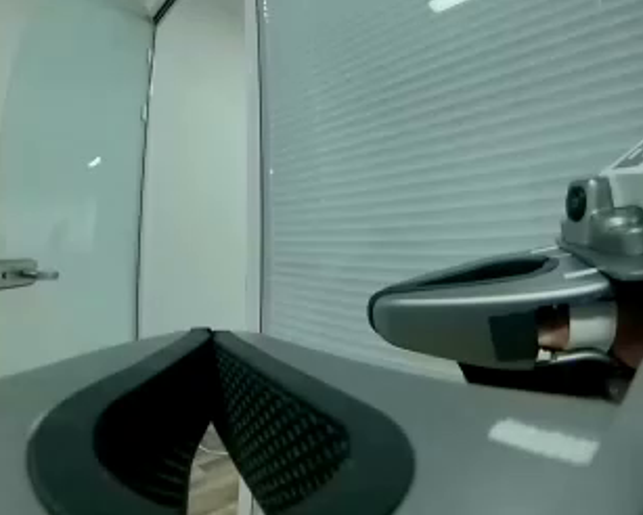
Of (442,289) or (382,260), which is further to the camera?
(382,260)

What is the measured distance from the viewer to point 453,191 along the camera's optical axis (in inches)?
18.94

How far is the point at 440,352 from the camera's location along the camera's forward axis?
15.1 cm

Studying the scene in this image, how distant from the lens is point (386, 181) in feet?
1.754

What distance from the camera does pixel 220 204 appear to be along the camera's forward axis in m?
0.903

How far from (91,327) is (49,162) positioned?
0.590 metres

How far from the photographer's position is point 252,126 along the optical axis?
2.226ft

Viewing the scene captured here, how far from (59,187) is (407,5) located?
0.929m

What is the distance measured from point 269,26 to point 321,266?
0.584 m

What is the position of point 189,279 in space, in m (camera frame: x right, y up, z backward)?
(-0.431, -0.087, -1.008)

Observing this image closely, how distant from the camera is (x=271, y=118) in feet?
2.168

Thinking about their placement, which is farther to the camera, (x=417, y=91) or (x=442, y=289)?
(x=417, y=91)

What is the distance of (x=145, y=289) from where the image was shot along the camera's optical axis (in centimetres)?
120.9

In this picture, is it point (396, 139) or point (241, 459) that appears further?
point (396, 139)

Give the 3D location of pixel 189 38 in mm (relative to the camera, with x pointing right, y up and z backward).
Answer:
(-476, 867, -979)

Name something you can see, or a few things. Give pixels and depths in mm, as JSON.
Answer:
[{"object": "door", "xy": [72, 178], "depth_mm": 698}]

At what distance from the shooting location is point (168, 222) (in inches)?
42.67

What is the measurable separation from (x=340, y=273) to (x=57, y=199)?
2.447 feet
